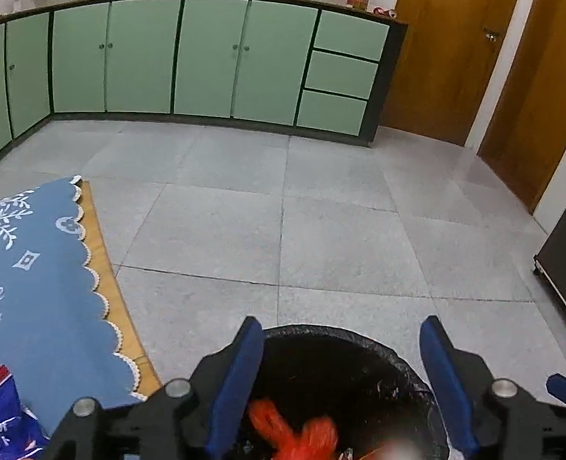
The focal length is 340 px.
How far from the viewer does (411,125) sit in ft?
7.84

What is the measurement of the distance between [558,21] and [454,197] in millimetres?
1677

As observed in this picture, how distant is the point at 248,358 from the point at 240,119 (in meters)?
1.91

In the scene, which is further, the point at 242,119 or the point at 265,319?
the point at 242,119

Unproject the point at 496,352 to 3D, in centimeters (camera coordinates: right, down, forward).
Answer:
(64.0, 37.7, 83.1)

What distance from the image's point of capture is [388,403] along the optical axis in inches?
17.79

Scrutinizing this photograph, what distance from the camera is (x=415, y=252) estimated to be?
3.912 feet

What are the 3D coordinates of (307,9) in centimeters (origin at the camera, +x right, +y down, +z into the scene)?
(7.7, -113.9, 147.1)

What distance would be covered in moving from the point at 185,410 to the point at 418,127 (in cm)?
269.0

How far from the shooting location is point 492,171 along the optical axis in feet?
6.84

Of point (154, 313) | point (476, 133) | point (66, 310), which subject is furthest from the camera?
point (476, 133)

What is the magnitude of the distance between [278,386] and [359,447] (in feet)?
0.64

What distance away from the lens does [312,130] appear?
1901mm

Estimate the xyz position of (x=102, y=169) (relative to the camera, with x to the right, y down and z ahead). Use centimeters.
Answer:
(-84.7, -27.7, 138.8)

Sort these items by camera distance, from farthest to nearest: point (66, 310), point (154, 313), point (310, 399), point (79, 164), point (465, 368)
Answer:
point (79, 164), point (154, 313), point (310, 399), point (66, 310), point (465, 368)

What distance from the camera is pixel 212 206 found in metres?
1.26

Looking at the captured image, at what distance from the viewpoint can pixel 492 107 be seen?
2.10 m

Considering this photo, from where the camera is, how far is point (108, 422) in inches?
2.80

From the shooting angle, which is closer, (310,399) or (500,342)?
(310,399)

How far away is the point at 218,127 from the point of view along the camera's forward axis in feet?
6.18

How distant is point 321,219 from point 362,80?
3.037 feet

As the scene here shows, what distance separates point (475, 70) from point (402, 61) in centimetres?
61.0

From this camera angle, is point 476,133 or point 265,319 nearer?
point 265,319
